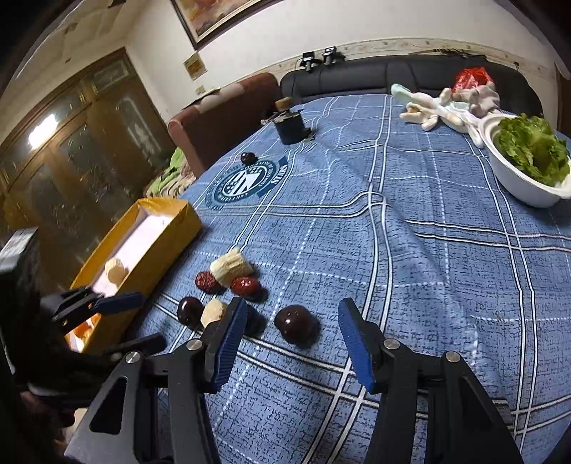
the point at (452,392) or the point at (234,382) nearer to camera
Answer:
The point at (452,392)
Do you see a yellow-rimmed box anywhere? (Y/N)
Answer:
Y
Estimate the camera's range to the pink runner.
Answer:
I can't find the pink runner in this picture.
